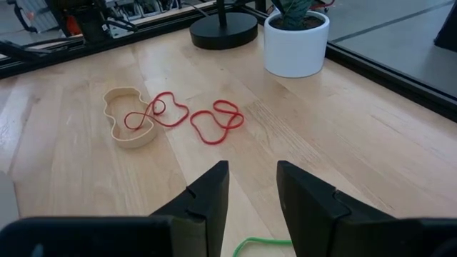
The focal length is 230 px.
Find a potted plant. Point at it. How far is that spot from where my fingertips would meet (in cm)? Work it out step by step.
Where the fingertips would meet: pixel (252, 169), depth ≈ 10.9 cm
Potted plant: pixel (295, 32), depth ≈ 32.0 cm
Forward = object depth - fingertip depth = 32.0 - 10.9 = 21.1 cm
Right of the fingertips ≈ 8.2 cm
Down from the fingertips ≈ -15.4 cm
Total distance = √(forward² + right² + down²) = √(21.1² + 8.2² + (-15.4)²) = 27.4 cm
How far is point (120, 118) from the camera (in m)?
0.339
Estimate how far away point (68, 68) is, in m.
0.493
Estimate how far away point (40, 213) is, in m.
0.236
